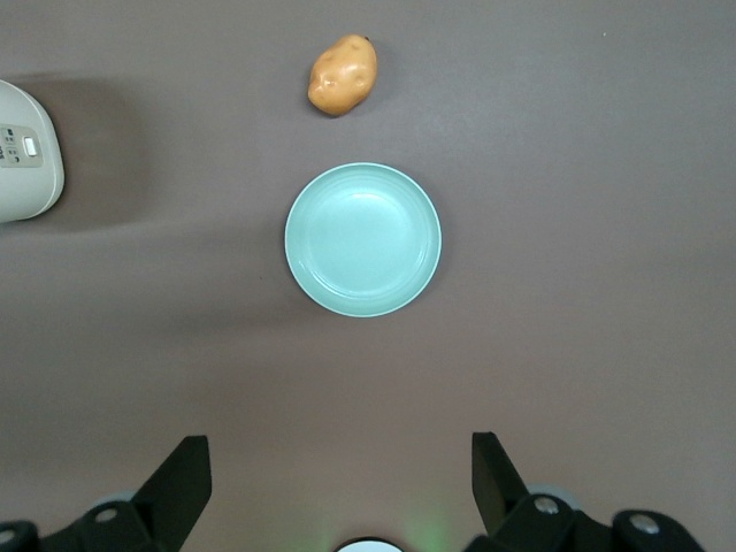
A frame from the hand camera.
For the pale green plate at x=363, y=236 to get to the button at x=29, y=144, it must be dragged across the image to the left.
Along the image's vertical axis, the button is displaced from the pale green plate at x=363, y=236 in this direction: up.
